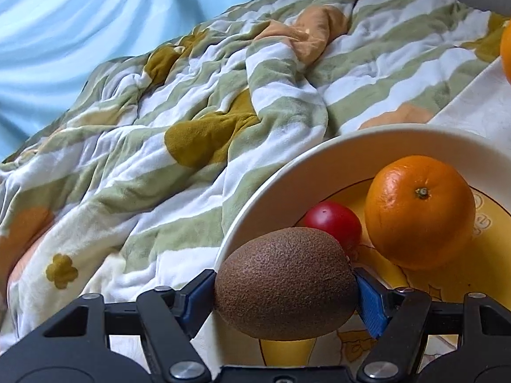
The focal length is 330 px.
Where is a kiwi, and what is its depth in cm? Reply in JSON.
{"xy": [288, 285], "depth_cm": 11.8}
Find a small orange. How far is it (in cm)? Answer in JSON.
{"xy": [420, 206], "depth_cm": 13.8}
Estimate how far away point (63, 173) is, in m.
0.610
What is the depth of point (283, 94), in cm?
49.8
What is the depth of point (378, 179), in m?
0.156
